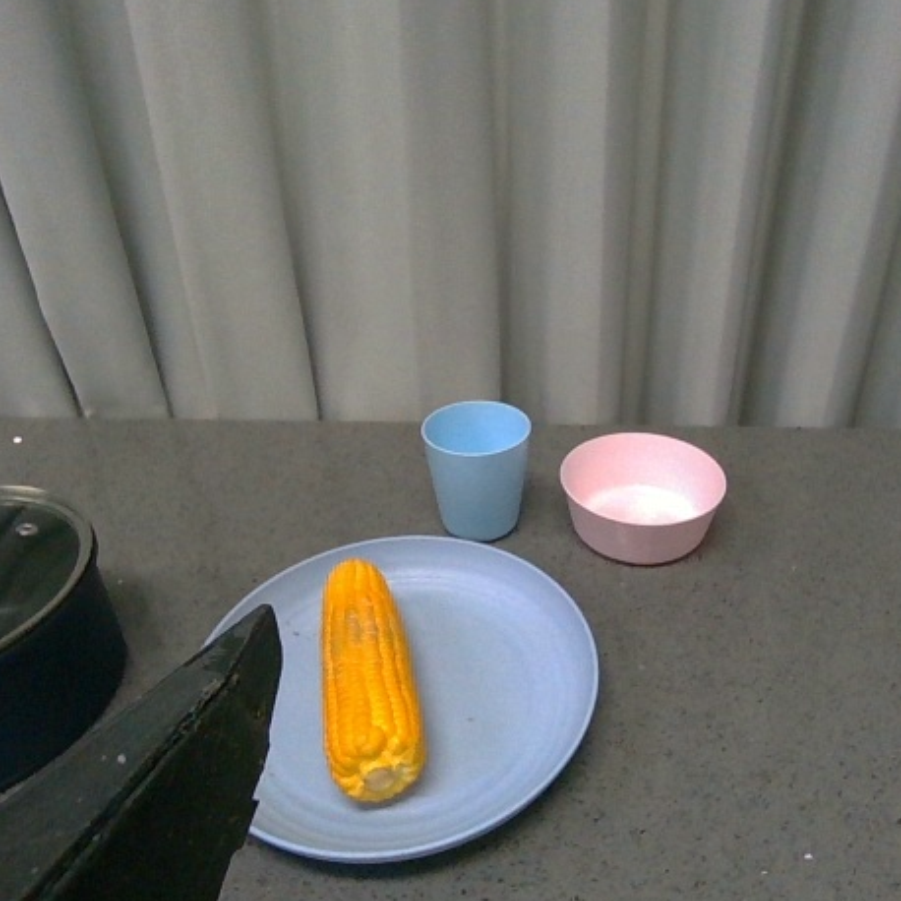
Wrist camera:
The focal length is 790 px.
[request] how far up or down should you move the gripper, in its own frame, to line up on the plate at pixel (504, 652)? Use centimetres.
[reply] down by 27.2 centimetres
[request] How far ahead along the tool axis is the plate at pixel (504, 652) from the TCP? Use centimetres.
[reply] 27.2 centimetres
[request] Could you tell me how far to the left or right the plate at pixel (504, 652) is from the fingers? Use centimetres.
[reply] left by 1.8 centimetres
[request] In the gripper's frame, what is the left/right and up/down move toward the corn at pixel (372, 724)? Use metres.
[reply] left by 0.079 metres, down by 0.229 metres
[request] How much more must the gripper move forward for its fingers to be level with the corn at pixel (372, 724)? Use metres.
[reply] 0.180 metres
